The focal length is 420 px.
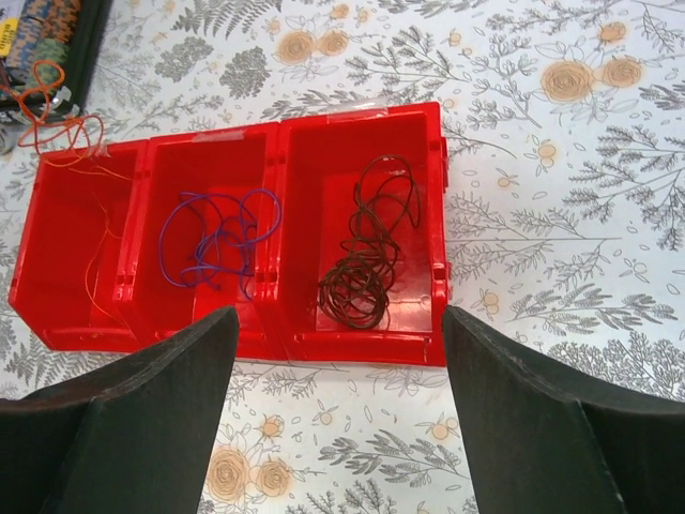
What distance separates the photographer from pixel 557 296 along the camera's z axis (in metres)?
0.31

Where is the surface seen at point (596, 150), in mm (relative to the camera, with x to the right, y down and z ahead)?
(200, -88, 329)

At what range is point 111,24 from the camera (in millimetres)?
524

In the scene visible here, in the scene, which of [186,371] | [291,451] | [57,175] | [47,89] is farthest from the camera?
[47,89]

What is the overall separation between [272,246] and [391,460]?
0.601ft

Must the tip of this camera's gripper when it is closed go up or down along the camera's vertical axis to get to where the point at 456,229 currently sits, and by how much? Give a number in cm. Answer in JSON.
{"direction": "up", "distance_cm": 4.5}

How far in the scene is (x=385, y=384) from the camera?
0.33 m

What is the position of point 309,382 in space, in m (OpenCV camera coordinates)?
(-0.027, 0.100, 0.347)

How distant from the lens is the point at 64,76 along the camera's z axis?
0.48 m

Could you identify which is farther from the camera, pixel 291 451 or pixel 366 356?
pixel 291 451

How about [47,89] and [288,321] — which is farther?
[47,89]

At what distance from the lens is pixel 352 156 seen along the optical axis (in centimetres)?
34.9

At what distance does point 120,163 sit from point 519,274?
0.35 metres

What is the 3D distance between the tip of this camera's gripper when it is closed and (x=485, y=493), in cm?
7.0

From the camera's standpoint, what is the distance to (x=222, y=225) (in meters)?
0.40

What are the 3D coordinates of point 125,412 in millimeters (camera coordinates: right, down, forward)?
(-38, 26, 73)

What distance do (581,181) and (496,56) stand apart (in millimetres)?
138

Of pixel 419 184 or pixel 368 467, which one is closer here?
pixel 368 467

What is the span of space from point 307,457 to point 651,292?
0.28m

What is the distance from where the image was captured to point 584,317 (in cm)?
30.3

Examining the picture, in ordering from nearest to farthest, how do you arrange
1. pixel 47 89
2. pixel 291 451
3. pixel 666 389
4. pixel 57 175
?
1. pixel 666 389
2. pixel 291 451
3. pixel 57 175
4. pixel 47 89

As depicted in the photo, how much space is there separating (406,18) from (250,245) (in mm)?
267

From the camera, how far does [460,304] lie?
0.33 m

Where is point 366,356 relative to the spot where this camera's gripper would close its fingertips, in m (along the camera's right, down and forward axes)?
(0.019, 0.049, 0.156)

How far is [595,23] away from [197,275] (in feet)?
1.36

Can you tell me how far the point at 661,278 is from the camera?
0.30m

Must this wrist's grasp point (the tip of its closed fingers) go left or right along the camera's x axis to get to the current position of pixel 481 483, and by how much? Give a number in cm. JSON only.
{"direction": "right", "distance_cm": 3.7}
